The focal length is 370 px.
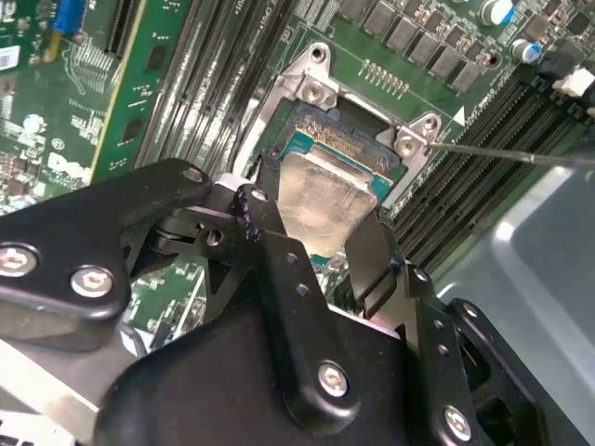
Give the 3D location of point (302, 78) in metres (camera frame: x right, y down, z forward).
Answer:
(0.003, -0.057, 0.146)

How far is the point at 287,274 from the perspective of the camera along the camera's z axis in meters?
0.081

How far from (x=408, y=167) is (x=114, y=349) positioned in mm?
141

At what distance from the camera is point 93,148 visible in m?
0.164

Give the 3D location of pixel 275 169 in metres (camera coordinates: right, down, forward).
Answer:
(-0.007, -0.019, 0.133)

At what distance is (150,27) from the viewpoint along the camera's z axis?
0.375 ft

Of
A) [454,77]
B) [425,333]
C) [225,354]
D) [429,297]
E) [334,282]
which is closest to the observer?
[225,354]

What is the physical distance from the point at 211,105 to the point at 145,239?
76 millimetres

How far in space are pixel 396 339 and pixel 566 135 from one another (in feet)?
0.436

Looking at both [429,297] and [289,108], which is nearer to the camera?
[429,297]

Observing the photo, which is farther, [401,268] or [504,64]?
[504,64]

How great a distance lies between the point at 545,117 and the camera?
0.153m

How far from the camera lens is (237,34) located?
0.138 meters

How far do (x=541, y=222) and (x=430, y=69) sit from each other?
0.290 ft

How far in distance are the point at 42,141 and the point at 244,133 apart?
0.298ft

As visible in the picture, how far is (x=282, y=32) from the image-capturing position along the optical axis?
0.138 m

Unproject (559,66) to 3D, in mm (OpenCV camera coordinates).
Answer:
(93, -55, 129)

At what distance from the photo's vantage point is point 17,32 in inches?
4.39

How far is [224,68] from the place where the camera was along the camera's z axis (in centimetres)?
14.4

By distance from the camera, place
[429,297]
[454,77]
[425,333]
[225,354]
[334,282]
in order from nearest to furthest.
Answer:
[225,354] < [425,333] < [429,297] < [454,77] < [334,282]

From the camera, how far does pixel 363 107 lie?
0.149 metres

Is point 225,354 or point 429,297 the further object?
point 429,297
